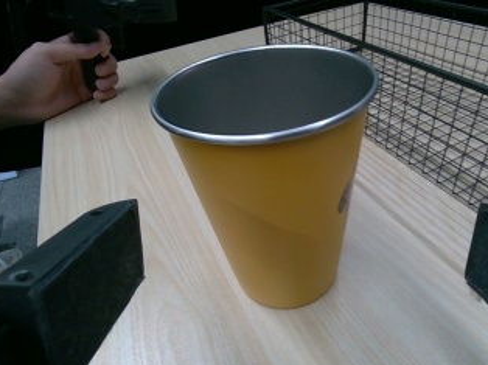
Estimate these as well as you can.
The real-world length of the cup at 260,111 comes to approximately 10.4 cm.
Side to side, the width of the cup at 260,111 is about 6.8 cm.
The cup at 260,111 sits 17.6 cm from the camera.
